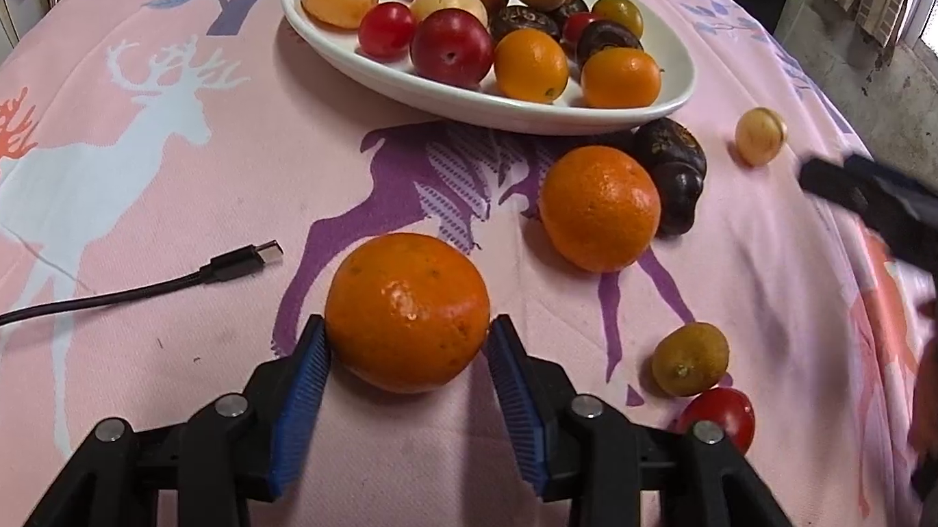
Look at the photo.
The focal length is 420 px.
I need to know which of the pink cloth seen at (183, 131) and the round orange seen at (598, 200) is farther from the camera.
the pink cloth

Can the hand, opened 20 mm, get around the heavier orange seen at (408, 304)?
no

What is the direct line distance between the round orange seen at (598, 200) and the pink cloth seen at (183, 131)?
17.9 cm

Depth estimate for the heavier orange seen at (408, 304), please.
9.8 cm

